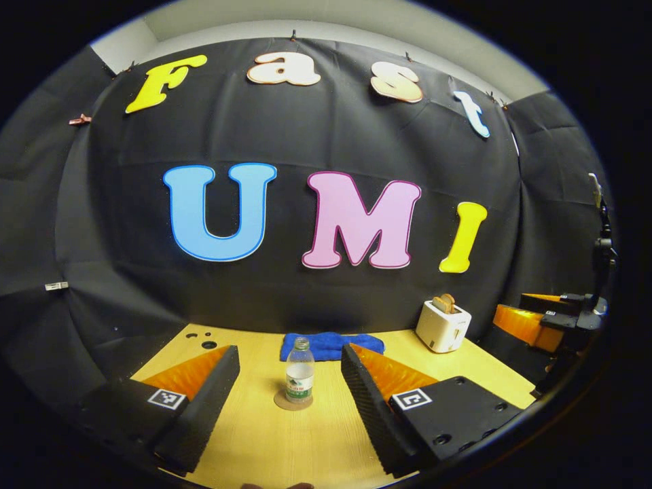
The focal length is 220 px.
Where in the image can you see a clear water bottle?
(299,369)

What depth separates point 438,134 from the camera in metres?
0.620

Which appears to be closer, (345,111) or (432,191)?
(345,111)

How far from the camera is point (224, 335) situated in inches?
27.36

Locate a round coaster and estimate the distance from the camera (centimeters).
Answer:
(293, 401), 40.3 centimeters

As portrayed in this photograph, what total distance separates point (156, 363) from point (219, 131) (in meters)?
0.834

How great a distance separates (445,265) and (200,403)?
2.794ft

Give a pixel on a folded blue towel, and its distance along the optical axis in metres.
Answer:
(332, 346), 0.677 metres

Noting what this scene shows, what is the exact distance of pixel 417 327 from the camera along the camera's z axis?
82.6 cm

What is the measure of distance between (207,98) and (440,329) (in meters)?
1.186

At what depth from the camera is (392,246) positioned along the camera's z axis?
67.6 cm

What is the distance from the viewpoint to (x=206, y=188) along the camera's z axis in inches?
21.46

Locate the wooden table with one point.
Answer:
(285, 441)

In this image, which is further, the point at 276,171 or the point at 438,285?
the point at 438,285

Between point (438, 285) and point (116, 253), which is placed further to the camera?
point (438, 285)

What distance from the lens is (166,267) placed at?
571mm

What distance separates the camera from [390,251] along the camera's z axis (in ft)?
2.230

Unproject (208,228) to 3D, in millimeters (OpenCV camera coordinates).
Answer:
(-337, -54, 568)

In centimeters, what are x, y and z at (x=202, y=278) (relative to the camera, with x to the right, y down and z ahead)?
(-38.8, 12.1, 60.9)

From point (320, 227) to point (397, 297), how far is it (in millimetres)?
406

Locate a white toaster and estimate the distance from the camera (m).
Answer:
[442, 326], 0.652 m

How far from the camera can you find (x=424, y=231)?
69.0 centimetres
